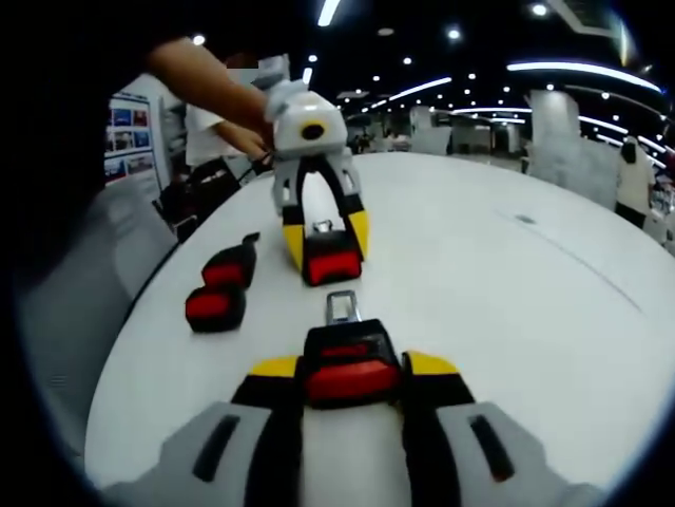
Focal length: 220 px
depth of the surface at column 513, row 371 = 9.5 cm
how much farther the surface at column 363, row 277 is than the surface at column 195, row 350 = 6.6 cm
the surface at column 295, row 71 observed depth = 308.5 cm
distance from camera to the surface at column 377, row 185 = 54.2 cm
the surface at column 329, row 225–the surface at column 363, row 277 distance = 13.5 cm
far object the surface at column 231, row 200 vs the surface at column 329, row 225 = the surface at column 231, row 200
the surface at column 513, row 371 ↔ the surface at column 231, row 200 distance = 81.4 cm
